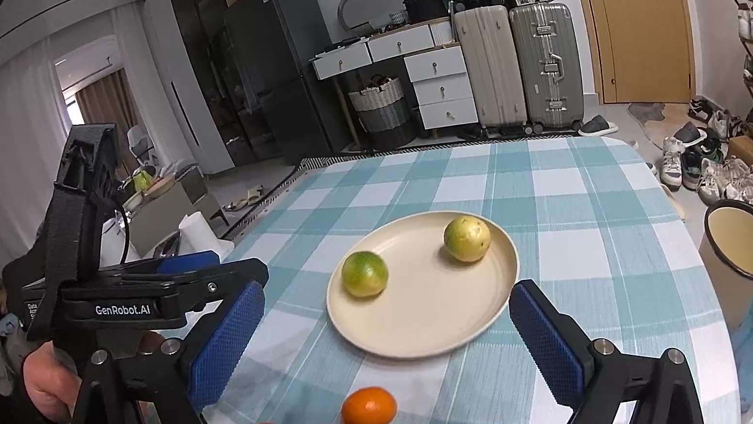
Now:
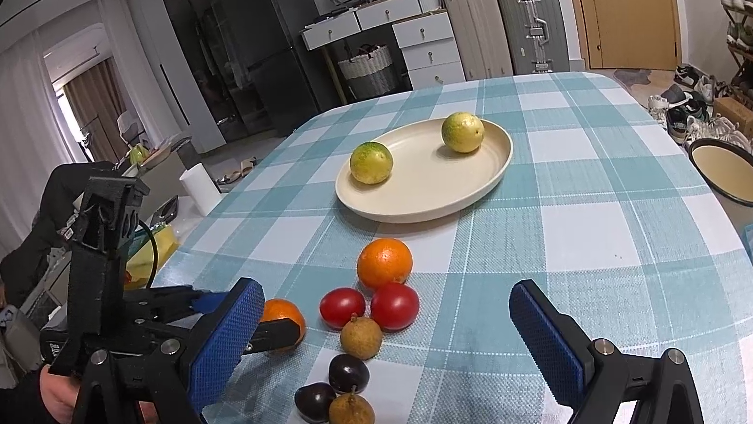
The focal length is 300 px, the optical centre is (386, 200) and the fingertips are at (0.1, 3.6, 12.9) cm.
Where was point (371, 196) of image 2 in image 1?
[363, 312]
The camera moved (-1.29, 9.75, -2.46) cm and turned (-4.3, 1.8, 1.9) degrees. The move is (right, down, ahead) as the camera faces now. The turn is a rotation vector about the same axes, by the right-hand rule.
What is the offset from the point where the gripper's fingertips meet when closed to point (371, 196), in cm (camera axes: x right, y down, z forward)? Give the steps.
In image 1: (363, 312)
Lens distortion: small
Without the rotation = (363, 312) rotated by (4.3, -1.8, -1.9) degrees = (357, 288)
Parallax in y = 288 - 196 = 92 px
Pixels from centre = 288 - 200 = 88 px
Depth = (focal length · move down - pixels from centre · move ahead) / parallax = (300 · 9.75 - 88 · (-2.46)) / 92 = (2925 - (-216.48)) / 92 = 3141.48 / 92 = 34.1 cm
Right of the camera = (x - centre x) · depth / focal length = (371 - 386) · 34.1 / 300 = -1.7 cm
Down from the camera = (y - centre y) · depth / focal length = (196 - 200) · 34.1 / 300 = -0.5 cm
From the fingertips = (right, down, depth) - fingertips = (-1.7, -0.5, 34.1) - (0.1, 3.6, 12.9) = (-1.8, -4.1, 21.2) cm
Between the fingers? no
